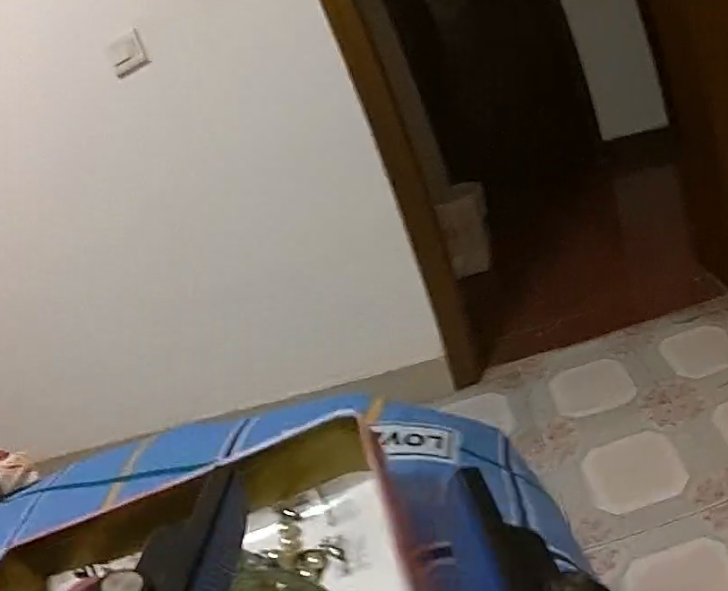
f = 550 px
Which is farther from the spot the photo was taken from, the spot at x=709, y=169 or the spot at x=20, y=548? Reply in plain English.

Of the spot at x=709, y=169 and the spot at x=20, y=548, the one sitting further away is the spot at x=709, y=169.

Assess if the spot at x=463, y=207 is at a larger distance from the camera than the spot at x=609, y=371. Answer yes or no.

Yes

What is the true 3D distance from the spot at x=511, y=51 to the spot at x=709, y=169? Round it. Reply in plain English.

The real-world distance between the spot at x=511, y=51 and the spot at x=709, y=169 is approximately 1.6 m.

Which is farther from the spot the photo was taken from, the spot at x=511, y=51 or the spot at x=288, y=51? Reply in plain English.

Given the spot at x=511, y=51 and the spot at x=288, y=51, the farther one from the lens is the spot at x=511, y=51.

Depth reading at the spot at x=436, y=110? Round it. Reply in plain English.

The depth of the spot at x=436, y=110 is 2.6 m.

